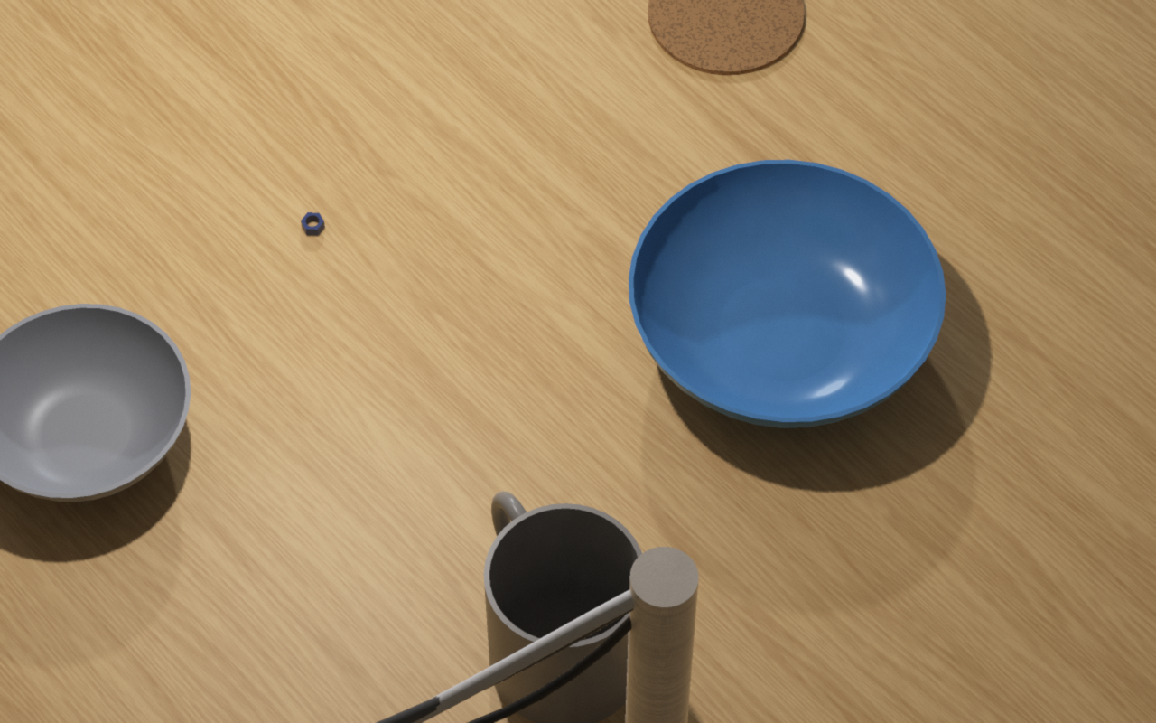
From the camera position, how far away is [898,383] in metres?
1.58

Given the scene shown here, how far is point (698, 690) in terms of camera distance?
1.52m

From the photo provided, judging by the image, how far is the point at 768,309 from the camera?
5.442 feet

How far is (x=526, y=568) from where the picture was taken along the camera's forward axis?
1.52m

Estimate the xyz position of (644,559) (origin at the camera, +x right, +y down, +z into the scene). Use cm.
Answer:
(2.8, 8.3, 113.1)

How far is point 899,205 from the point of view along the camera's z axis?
5.398ft

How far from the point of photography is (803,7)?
178.8cm

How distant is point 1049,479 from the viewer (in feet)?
5.24

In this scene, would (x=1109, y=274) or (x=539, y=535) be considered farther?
(x=1109, y=274)

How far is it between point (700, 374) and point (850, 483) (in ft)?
0.37

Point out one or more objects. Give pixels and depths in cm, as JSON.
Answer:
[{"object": "bowl", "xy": [88, 401], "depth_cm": 162.3}, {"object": "nut", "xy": [310, 219], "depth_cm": 169.6}]

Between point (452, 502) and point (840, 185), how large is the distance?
1.026 feet

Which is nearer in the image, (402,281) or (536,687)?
(536,687)

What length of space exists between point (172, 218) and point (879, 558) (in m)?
0.49

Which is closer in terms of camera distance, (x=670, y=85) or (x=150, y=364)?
(x=150, y=364)

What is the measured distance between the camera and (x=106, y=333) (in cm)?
162.4

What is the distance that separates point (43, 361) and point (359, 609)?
0.25m

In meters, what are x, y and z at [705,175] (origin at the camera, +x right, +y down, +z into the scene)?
(0.078, -0.114, 1.658)
